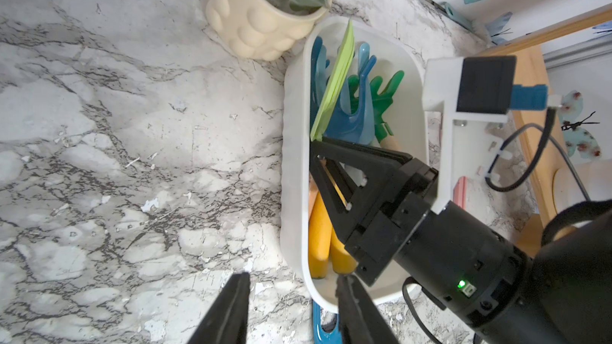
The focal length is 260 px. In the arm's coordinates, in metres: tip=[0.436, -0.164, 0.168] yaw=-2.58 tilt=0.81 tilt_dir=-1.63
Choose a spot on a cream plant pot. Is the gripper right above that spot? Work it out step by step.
Cream plant pot: pixel (252, 16)
Spot straight below the gripper: (203, 230)
Error right in the picture ≈ 0.012 m
Error up in the picture ≈ 0.152 m
Picture right, in the arm's axes = (cos(yaw), sin(yaw)) = (cos(-2.58), sin(-2.58)) = (-0.846, -0.533)
Picture up, in the arm's axes = (-sin(yaw), cos(yaw)) = (0.533, -0.846)
Move = error right · picture right + error up · picture up = 0.012 · (-0.846, -0.533) + 0.152 · (0.533, -0.846) = (0.071, -0.135) m
Target = tip + move = (0.436, -0.164) + (0.071, -0.135) = (0.507, -0.299) m
Length of the move = √(0.071² + (-0.135)²) = 0.153 m
Lined up (within 0.02 m)? 0.153 ≥ 0.02, so no
